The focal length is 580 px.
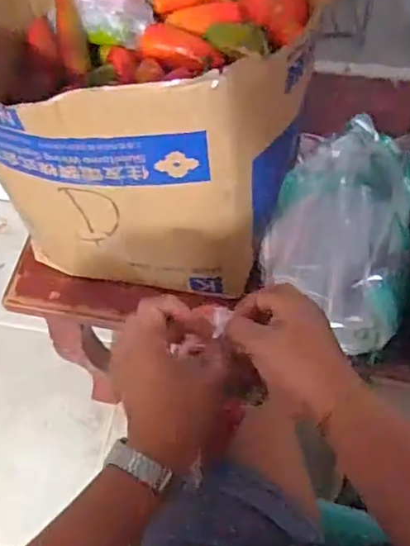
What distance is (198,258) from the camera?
605mm

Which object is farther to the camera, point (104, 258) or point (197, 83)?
point (104, 258)

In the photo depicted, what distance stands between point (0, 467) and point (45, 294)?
0.520 meters

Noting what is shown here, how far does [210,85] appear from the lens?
0.440m

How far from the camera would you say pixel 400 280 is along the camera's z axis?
645 millimetres

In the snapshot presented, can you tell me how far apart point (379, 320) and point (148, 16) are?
44.4cm

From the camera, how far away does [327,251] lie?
685 millimetres

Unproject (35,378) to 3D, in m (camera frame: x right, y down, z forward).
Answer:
(-0.320, 0.200, 1.069)

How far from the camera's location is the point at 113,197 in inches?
21.04

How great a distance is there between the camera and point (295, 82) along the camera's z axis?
1.673 feet

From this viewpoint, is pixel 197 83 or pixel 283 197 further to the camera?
pixel 283 197

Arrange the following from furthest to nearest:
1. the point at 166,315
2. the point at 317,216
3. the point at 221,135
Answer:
the point at 317,216
the point at 221,135
the point at 166,315

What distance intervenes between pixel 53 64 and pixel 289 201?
319 millimetres

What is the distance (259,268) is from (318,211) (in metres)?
0.107

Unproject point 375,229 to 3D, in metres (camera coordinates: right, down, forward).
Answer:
(0.199, -0.050, 0.690)

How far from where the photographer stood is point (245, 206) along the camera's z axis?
22.18 inches

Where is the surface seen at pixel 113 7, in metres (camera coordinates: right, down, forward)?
(-0.105, -0.303, 0.676)

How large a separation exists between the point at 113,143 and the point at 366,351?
0.352 meters

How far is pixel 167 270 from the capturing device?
623 millimetres

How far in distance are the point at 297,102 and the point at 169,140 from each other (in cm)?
14.1

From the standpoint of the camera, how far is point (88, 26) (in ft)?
2.260

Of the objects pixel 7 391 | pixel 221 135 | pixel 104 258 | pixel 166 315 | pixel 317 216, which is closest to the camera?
pixel 166 315

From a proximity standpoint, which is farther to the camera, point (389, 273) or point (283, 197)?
point (283, 197)
